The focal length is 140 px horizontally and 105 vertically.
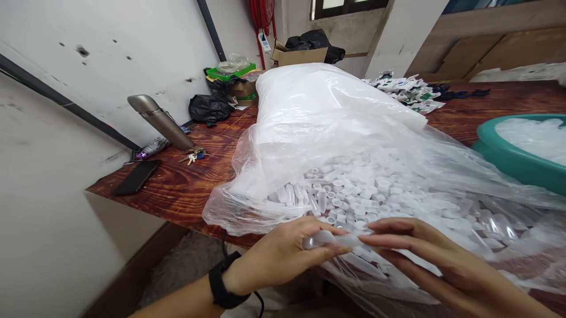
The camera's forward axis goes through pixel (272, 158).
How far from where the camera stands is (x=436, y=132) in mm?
338

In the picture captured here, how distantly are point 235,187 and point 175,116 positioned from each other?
2.041 ft

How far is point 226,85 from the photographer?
714 mm

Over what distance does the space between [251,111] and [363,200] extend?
0.74 metres

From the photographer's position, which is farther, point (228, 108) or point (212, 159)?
point (228, 108)

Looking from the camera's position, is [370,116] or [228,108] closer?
[370,116]

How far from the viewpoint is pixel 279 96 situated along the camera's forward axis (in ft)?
1.44

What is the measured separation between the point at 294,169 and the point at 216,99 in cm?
67.2

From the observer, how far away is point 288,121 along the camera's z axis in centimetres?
35.6

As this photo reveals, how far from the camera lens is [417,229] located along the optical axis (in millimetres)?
156

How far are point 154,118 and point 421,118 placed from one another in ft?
2.39

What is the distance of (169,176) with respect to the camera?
0.46 metres

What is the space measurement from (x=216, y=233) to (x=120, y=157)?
1.822ft

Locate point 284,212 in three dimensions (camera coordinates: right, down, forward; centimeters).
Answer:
(2.4, 14.1, 27.4)

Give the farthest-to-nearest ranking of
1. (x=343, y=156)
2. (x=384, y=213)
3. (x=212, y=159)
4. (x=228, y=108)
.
(x=228, y=108) > (x=212, y=159) > (x=343, y=156) > (x=384, y=213)

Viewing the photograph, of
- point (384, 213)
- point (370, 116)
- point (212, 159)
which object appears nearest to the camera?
point (384, 213)

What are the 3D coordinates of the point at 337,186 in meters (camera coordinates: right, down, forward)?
(0.147, 0.084, 0.316)

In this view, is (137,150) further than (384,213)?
Yes

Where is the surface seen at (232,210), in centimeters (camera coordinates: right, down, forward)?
(-7.9, 13.8, 27.8)

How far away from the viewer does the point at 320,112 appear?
38.0 cm

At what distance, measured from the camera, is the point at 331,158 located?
37.0 cm

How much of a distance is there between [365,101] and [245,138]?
338 mm

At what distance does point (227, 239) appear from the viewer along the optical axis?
283 millimetres
